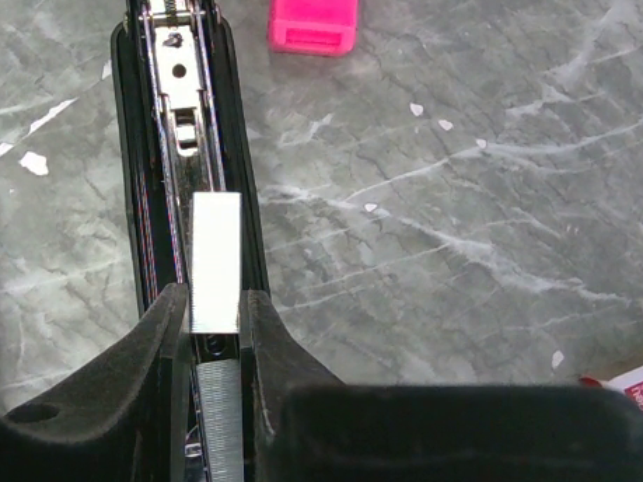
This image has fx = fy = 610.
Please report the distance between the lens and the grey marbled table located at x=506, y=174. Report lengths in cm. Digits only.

20.7

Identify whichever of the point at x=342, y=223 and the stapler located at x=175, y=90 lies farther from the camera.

point at x=342, y=223

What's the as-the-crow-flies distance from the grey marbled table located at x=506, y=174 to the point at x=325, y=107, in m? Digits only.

0.063

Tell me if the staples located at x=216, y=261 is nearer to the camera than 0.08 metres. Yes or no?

No.

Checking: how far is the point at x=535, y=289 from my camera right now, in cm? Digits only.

20.8

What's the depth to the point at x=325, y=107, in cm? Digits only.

19.5

